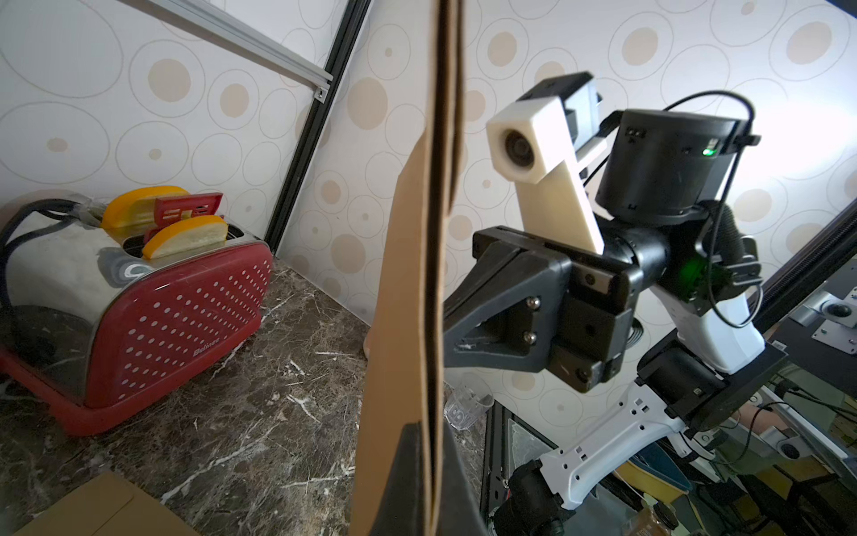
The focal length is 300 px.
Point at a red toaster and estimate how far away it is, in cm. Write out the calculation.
Location: (114, 324)
Edges: (108, 429), (139, 234)
Apparent size = sqrt((139 - 108)^2 + (429 - 234)^2) = 197 px
Real size: about 21.2 cm
Depth = focal length * real size / apparent size = 300 * 21.2 / 197 = 32.3 cm
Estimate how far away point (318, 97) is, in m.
0.712
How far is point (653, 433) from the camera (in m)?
0.403
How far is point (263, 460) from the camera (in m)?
0.413
